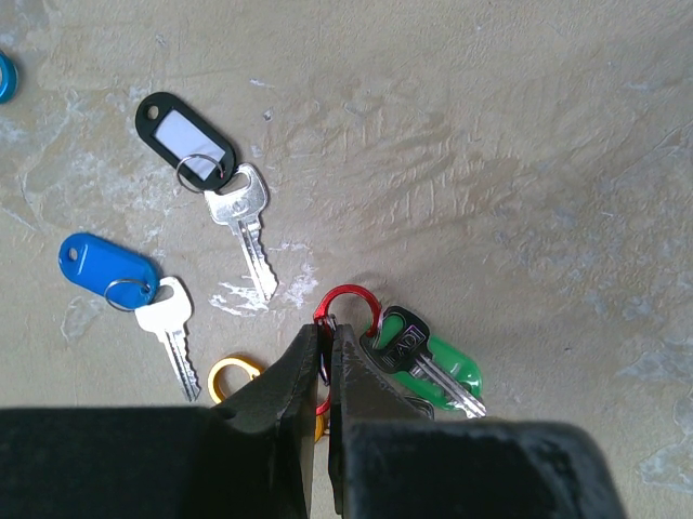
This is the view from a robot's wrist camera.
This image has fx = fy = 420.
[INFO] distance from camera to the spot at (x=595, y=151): 142 mm
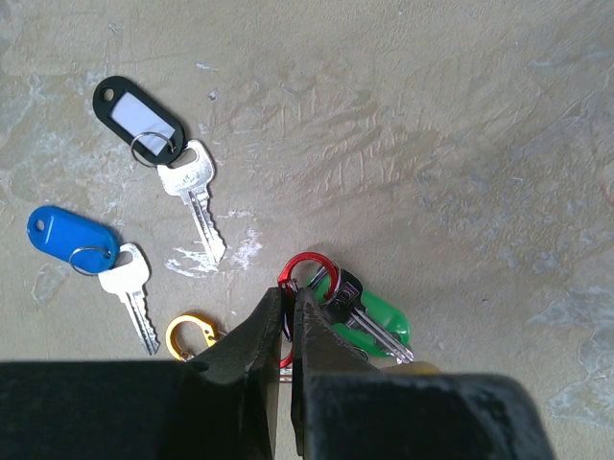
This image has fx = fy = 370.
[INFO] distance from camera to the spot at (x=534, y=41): 136 mm
